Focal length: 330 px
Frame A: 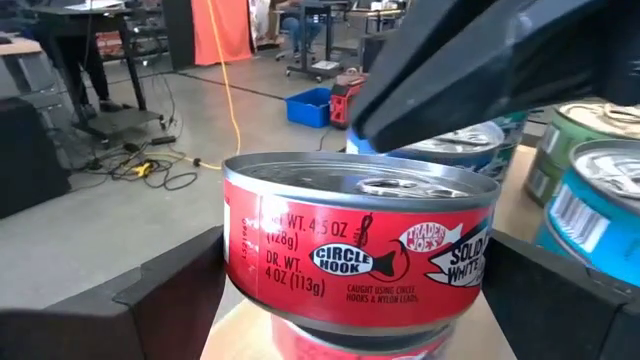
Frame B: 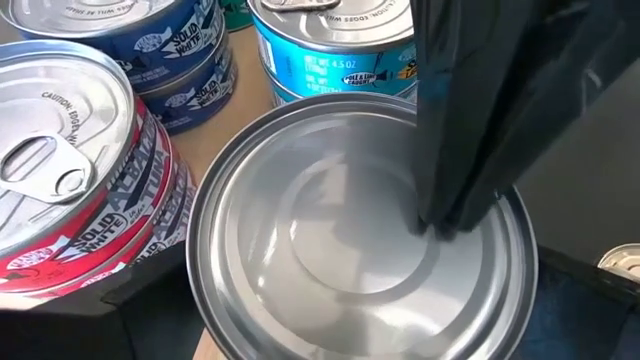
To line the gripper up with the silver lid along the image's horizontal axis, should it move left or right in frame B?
left
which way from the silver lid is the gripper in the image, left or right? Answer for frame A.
left
